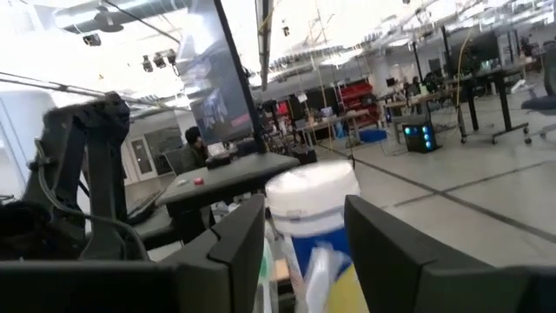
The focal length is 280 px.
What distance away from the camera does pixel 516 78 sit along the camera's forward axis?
403.9 centimetres

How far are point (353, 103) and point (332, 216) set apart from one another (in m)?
5.244

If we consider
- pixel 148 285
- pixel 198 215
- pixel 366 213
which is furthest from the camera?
pixel 198 215

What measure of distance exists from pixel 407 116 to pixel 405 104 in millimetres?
290

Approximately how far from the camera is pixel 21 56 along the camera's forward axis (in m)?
3.187

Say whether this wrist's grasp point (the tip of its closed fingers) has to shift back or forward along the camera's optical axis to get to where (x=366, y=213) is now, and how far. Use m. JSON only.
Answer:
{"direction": "back", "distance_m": 0.024}

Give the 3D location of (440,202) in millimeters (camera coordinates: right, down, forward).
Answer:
(1536, 425, 2646)

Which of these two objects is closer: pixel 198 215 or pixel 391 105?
pixel 198 215

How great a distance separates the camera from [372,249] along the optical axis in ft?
0.259

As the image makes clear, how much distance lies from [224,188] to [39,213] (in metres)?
0.540

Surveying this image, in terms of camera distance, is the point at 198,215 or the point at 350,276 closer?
the point at 350,276

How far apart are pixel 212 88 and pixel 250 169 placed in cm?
30.0

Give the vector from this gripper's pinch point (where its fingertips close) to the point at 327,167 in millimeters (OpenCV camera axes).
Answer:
(48, -7, 225)

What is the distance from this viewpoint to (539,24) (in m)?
4.282

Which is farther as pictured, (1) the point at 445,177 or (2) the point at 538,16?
(2) the point at 538,16

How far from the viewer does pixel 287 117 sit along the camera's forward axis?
16.486 ft

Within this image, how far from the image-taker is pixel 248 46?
4.239 m

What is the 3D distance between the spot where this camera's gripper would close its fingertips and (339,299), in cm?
23.7

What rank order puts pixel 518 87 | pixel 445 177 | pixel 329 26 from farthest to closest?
pixel 329 26
pixel 518 87
pixel 445 177

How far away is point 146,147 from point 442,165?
4.500 m

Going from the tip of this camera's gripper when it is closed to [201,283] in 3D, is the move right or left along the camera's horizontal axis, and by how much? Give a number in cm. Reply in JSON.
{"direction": "left", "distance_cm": 2.3}

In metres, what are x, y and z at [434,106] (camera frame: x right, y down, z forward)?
(2.780, -0.896, 4.950)

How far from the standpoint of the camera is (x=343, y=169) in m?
0.321

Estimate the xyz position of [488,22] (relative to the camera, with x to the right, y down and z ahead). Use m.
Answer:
(3.381, -2.162, 4.468)

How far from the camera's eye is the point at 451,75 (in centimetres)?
422.7

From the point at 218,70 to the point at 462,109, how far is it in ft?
16.574

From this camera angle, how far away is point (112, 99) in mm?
480
